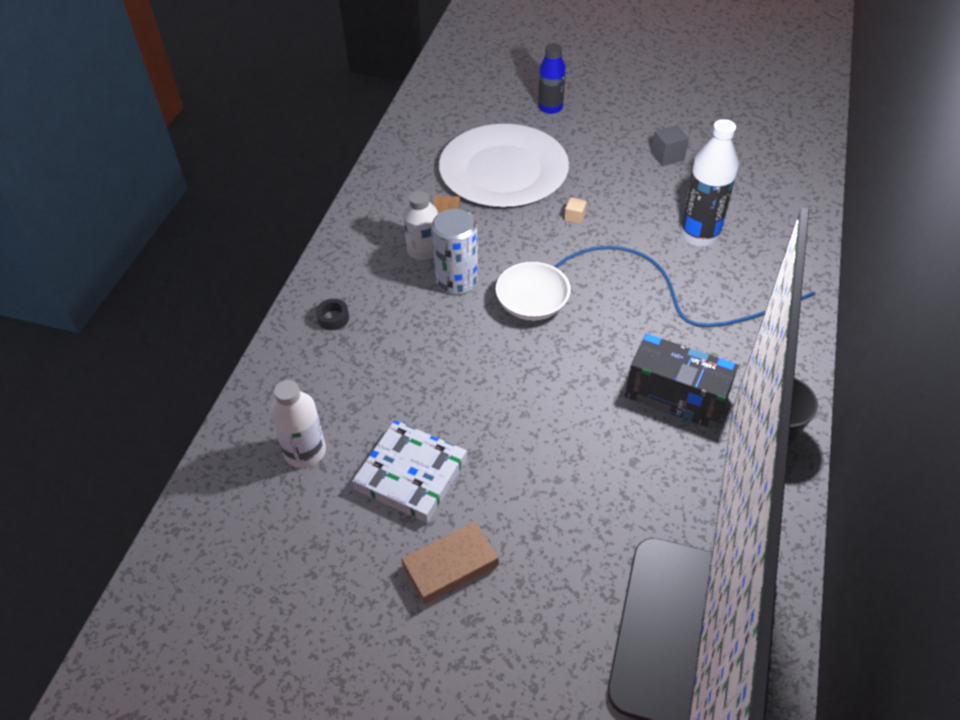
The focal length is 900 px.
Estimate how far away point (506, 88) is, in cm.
172.8
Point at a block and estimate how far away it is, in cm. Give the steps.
Pixel: (669, 145)
Opposite edges: (651, 150), (688, 140)
Size in the image = √((688 − 651)² + (150 − 140)²) = 38 px
Real size ≈ 6.4 cm
Depth = focal length × real size / size in the image = 900 × 6.4 / 38 = 151.6 cm
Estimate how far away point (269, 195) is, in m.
2.959
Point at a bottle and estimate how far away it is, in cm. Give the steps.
Pixel: (710, 187)
Opposite edges: (691, 177), (732, 187)
Size in the image = √((732 − 691)² + (187 − 177)²) = 42 px
Real size ≈ 6.2 cm
Depth = focal length × real size / size in the image = 900 × 6.2 / 42 = 132.9 cm
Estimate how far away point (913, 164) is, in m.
1.072
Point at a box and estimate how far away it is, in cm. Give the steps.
Pixel: (449, 562)
Opposite edges: (412, 581), (487, 541)
Size in the image = √((487 − 412)² + (581 − 541)²) = 85 px
Real size ≈ 10.2 cm
Depth = focal length × real size / size in the image = 900 × 10.2 / 85 = 108.0 cm
